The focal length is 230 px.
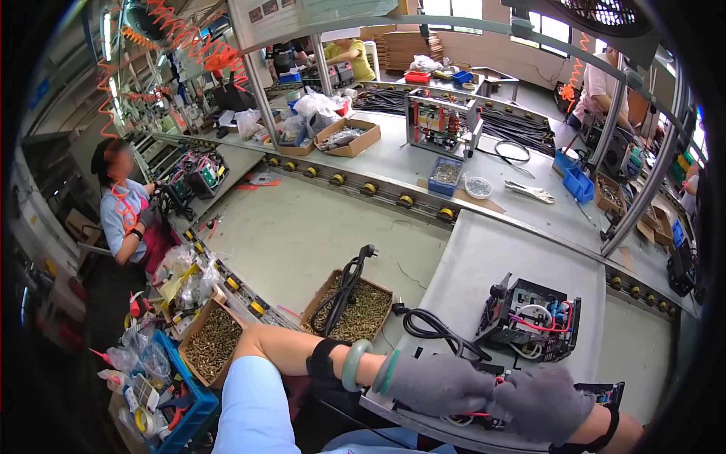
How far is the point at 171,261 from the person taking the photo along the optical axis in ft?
2.176

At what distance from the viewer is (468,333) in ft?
1.471

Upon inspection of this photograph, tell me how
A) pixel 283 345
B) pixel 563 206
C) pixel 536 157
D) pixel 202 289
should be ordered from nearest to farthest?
pixel 283 345 < pixel 202 289 < pixel 563 206 < pixel 536 157

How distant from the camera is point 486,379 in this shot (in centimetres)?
18.8

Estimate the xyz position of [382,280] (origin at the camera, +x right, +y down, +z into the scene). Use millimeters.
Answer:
(64, 171, 647)

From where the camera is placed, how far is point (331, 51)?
1.699 metres

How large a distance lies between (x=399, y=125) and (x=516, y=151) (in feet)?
1.918

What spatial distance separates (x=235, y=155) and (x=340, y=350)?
1.334 metres

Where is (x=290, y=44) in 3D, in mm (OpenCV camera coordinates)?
(-787, -2005, 1972)

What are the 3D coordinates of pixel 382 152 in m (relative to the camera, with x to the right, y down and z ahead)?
(0.096, -0.290, 0.953)

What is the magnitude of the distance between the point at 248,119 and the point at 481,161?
4.419 ft

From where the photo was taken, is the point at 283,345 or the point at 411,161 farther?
the point at 411,161

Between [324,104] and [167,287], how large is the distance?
1012mm

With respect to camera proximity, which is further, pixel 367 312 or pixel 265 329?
pixel 367 312

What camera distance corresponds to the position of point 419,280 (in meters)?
0.633

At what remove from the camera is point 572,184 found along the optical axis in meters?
0.609

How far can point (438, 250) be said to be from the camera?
688 mm

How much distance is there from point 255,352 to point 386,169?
77.4 cm

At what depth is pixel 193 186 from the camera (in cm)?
93.0

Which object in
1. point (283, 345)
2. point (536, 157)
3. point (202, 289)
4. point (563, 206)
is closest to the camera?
point (283, 345)

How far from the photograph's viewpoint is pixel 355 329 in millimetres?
547

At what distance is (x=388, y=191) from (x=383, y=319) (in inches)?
18.06

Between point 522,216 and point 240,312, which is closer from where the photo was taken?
point 240,312
